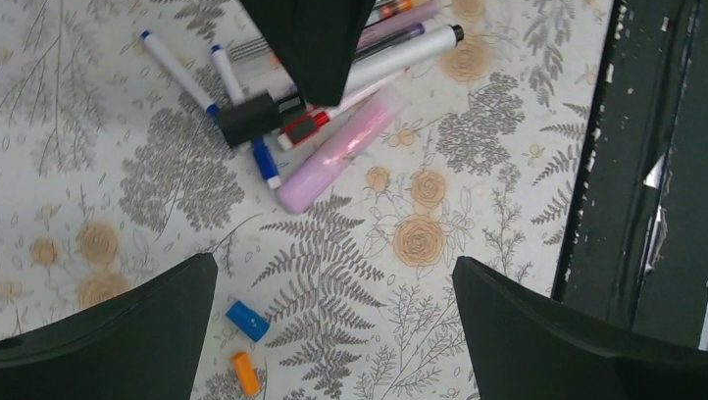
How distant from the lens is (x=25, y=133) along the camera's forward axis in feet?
0.975

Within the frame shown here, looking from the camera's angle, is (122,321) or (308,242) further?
(308,242)

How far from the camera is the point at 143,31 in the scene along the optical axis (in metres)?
0.298

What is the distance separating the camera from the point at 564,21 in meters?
0.337

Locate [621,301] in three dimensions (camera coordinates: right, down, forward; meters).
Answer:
(0.213, 0.081, 0.339)

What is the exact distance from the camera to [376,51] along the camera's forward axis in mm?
314

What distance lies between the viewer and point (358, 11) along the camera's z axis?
14.1 centimetres

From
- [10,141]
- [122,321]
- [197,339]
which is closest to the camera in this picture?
[122,321]

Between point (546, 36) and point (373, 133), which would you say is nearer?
point (373, 133)

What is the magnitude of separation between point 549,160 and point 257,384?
11.16 inches

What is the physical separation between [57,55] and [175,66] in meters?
0.088

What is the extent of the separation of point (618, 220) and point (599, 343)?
1.027 feet

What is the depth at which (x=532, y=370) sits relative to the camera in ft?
0.295

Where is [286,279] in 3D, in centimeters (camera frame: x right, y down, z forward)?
(-5.1, 6.0, 31.5)

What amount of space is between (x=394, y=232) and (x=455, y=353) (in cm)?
10.6

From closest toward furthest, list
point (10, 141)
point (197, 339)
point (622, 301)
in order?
point (197, 339), point (10, 141), point (622, 301)

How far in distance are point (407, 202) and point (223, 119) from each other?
0.634 feet

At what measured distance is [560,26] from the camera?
0.336 metres

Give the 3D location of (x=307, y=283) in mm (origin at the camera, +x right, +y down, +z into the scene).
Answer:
(-35, 63, 316)

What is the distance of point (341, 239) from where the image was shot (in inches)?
12.55

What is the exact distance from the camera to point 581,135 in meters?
0.337

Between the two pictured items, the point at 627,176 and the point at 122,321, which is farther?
the point at 627,176

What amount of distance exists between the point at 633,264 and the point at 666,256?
1.05 inches
